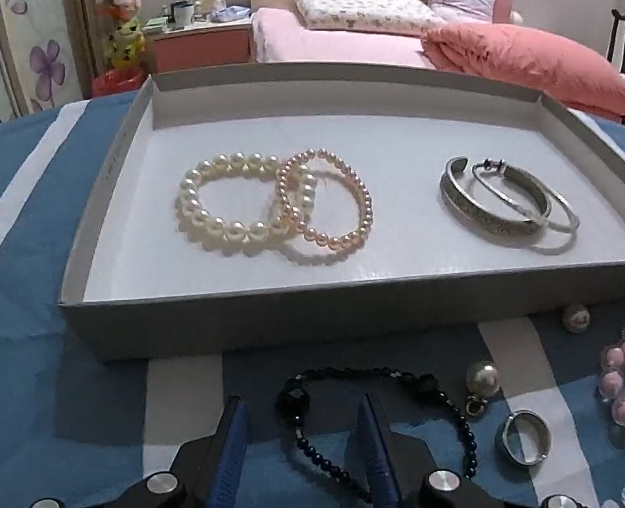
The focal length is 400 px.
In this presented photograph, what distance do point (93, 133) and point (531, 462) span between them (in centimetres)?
32.3

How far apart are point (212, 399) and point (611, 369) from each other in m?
0.165

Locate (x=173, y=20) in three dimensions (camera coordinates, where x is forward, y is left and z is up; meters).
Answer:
(1.597, 0.641, 1.138)

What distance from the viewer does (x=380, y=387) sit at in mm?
131

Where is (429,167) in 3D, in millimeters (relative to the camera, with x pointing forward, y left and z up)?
(232, -70, 53)

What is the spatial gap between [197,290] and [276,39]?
1497 mm

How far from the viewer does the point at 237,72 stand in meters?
0.259

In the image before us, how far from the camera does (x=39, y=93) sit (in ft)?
4.030

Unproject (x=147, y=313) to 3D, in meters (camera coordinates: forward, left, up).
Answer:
(0.112, 0.050, -0.017)

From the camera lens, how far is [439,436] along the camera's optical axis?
119 mm

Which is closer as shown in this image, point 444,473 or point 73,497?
point 444,473

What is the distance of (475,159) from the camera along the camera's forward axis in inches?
9.69

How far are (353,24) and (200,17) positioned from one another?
28.39 inches

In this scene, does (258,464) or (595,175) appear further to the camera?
(595,175)

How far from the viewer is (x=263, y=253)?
0.171 meters

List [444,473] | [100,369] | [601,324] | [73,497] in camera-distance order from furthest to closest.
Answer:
[601,324], [100,369], [73,497], [444,473]

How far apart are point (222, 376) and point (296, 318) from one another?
1.36 inches

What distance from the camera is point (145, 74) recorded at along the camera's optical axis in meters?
1.693

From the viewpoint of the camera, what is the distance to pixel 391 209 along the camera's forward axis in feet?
0.654

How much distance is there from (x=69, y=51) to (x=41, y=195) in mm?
1873

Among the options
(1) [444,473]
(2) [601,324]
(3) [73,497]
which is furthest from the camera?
(2) [601,324]

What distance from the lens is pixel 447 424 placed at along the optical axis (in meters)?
0.122

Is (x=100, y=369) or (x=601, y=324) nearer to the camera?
(x=100, y=369)
